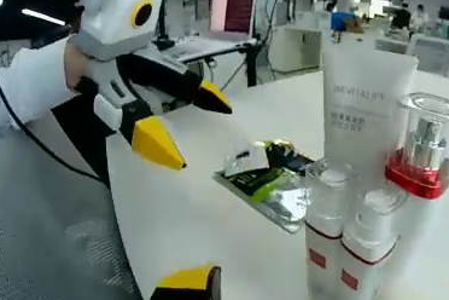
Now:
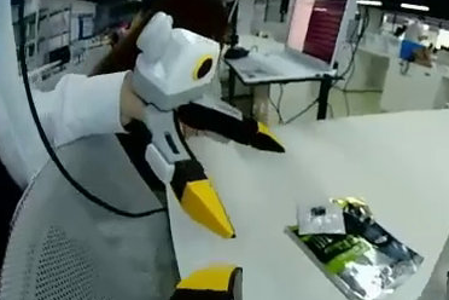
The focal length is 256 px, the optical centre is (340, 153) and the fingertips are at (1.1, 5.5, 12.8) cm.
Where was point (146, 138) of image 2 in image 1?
[94, 91]
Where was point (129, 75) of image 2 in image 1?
[73, 37]
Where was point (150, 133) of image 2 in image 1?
[97, 85]
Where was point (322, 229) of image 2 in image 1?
[247, 167]
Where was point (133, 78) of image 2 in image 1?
[76, 37]
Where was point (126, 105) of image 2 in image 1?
[71, 67]
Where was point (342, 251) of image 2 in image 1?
[267, 182]
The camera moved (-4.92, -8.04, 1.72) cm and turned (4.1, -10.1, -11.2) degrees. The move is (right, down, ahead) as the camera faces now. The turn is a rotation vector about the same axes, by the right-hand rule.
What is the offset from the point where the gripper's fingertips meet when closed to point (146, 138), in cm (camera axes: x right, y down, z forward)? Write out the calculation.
Match in image 1: (94, 91)
Lens distortion: too large to triangulate
Depth by eye ≈ 17.5 cm
Right of the camera ≈ -16.8 cm
Down from the camera ≈ -1.3 cm
From the fingertips = (right, down, depth) − fingertips = (-16.8, -1.3, 17.5) − (1.1, 5.5, 12.8) = (-17.9, -6.8, 4.7) cm
Between the fingers? no
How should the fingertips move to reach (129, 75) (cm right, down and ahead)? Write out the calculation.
Match in image 1: (73, 37)
Lens distortion: too large to triangulate
Depth by eye ≈ 18.5 cm
Right of the camera ≈ -21.5 cm
Down from the camera ≈ -7.9 cm
From the fingertips = (right, down, depth) − fingertips = (-21.5, -7.9, 18.5) − (1.1, 5.5, 12.8) = (-22.6, -13.4, 5.7) cm
Between the fingers? no
